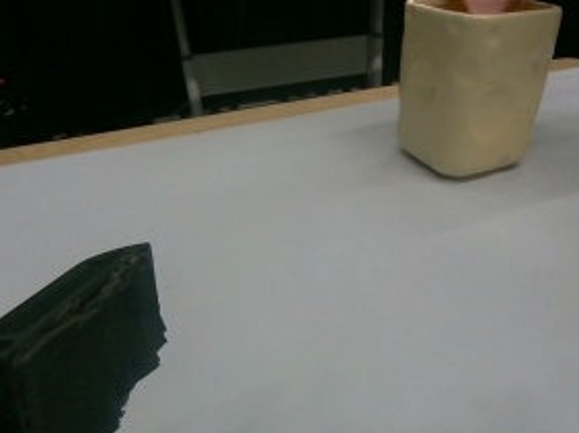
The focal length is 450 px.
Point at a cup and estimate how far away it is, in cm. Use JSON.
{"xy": [477, 87], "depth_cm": 28.4}
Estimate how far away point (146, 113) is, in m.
1.649
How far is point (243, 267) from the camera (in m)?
0.252
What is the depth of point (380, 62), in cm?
182.3
